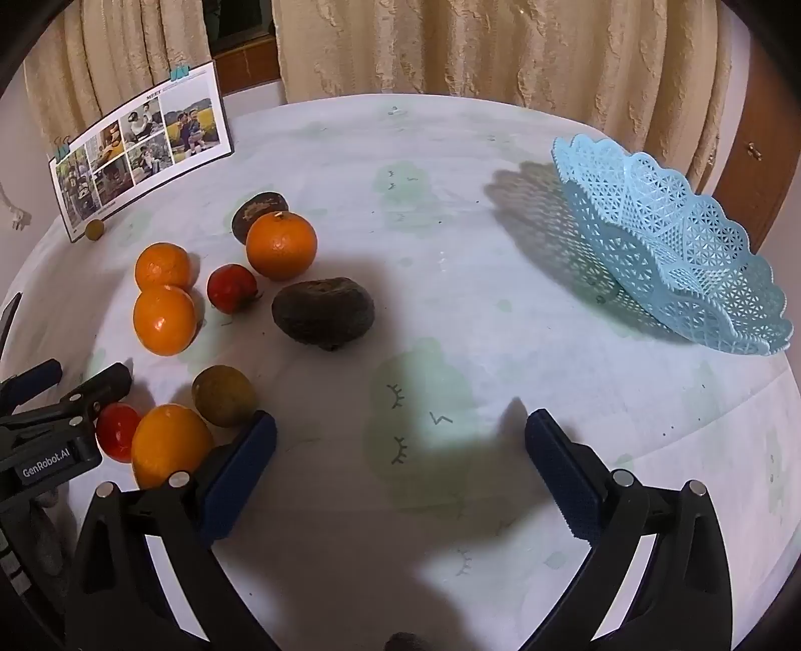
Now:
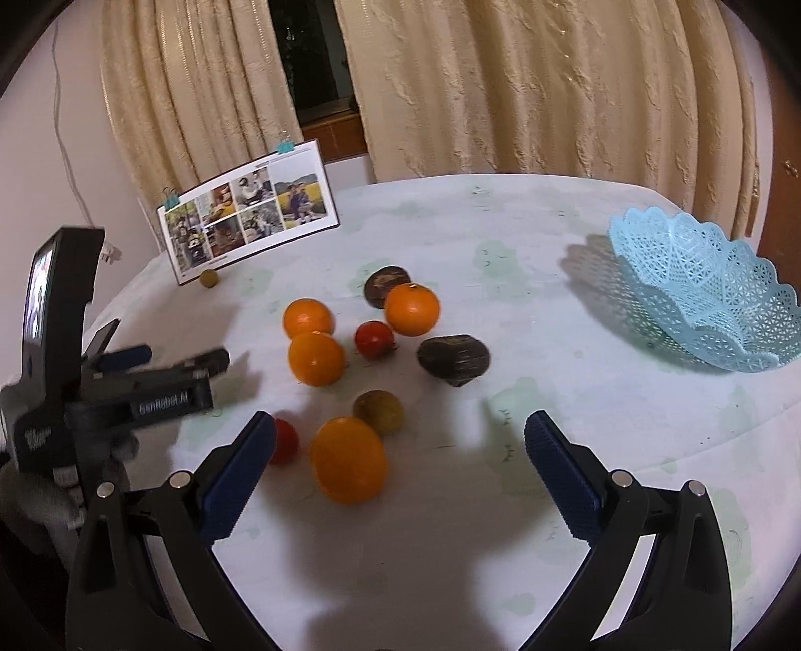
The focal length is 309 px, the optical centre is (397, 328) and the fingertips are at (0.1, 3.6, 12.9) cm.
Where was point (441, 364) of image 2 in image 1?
[302, 322]
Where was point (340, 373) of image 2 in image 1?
[193, 336]
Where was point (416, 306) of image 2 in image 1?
[282, 241]
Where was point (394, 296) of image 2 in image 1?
[255, 229]
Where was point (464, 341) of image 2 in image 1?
[335, 289]
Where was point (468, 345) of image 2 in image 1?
[340, 294]
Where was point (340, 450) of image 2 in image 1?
[153, 455]
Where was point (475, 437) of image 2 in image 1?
[354, 427]
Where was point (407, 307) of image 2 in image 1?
[270, 243]
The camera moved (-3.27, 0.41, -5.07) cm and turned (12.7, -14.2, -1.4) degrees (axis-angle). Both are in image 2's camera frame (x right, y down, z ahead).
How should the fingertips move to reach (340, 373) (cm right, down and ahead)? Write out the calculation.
Same point in image 1: (193, 336)
Lens distortion: too large to triangulate
Depth by eye: about 19.9 cm
Right of the camera = (x - centre x) * depth / focal length = (340 - 397) * 19.9 / 309 = -3.7 cm
Down from the camera = (y - centre y) * depth / focal length = (373 - 328) * 19.9 / 309 = 2.9 cm
Offset = (right, down, depth) - fingertips = (-3.7, 2.9, 19.9) - (0.1, 3.6, 12.9) = (-3.8, -0.7, 7.0) cm
Between the fingers? no
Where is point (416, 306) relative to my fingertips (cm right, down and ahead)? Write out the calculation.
Same point in image 1: (282, 241)
Lens distortion: too large to triangulate
Depth by eye: about 20.9 cm
Right of the camera = (x - centre x) * depth / focal length = (416 - 397) * 20.9 / 309 = 1.3 cm
Down from the camera = (y - centre y) * depth / focal length = (306 - 328) * 20.9 / 309 = -1.5 cm
Offset = (right, down, depth) - fingertips = (1.3, -1.5, 20.9) - (0.1, 3.6, 12.9) = (1.2, -5.1, 8.0) cm
Between the fingers? no
